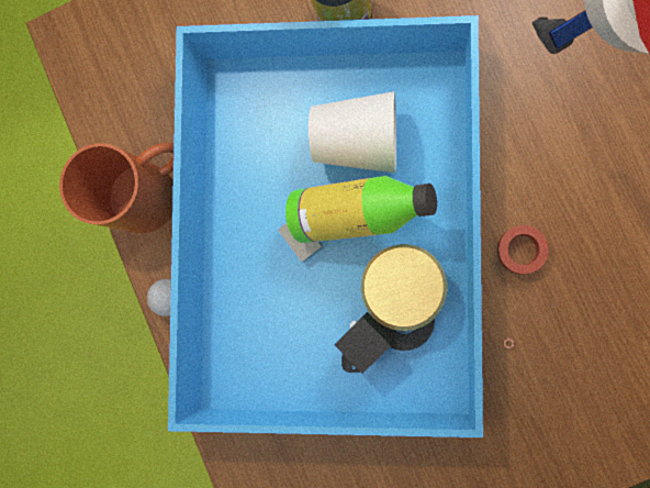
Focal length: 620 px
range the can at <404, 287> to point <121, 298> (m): 0.998
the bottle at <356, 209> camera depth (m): 0.579
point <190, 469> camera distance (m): 1.388
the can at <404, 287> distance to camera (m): 0.602
